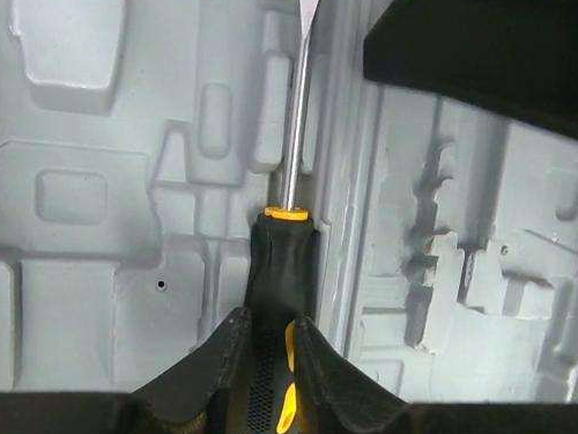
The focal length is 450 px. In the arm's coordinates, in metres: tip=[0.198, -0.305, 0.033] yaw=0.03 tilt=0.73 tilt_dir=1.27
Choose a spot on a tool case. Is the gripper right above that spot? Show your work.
Tool case: pixel (95, 127)
Where the gripper would land: (270, 324)
Error right in the picture ~ -0.052 m
Error up in the picture ~ 0.061 m
Picture right, in the arm's axes = (cos(yaw), sin(yaw)) = (cos(0.03), sin(0.03)) = (1.000, 0.030)
Picture up, in the arm's axes = (-sin(yaw), cos(yaw)) = (-0.030, 1.000)
Move = error right * picture right + error up * picture up = -0.052 * (1.000, 0.030) + 0.061 * (-0.030, 1.000) = (-0.054, 0.059) m
Goal = tip + move = (0.198, -0.305) + (-0.054, 0.059) = (0.144, -0.246) m
Length of the move = sqrt((-0.054)**2 + 0.059**2) = 0.080 m
Lined up (within 0.02 m)? 0.080 >= 0.02, so no
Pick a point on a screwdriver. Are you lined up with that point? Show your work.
Screwdriver: pixel (284, 240)
Where the gripper would land: (270, 324)
Error right in the picture ~ 0.003 m
Error up in the picture ~ 0.028 m
Picture right, in the arm's axes = (cos(yaw), sin(yaw)) = (cos(0.03), sin(0.03)) = (1.000, 0.030)
Picture up, in the arm's axes = (-sin(yaw), cos(yaw)) = (-0.030, 1.000)
Move = error right * picture right + error up * picture up = 0.003 * (1.000, 0.030) + 0.028 * (-0.030, 1.000) = (0.002, 0.028) m
Goal = tip + move = (0.198, -0.305) + (0.002, 0.028) = (0.200, -0.277) m
Length of the move = sqrt(0.002**2 + 0.028**2) = 0.028 m
Lined up (within 0.02 m)? 0.028 >= 0.02, so no
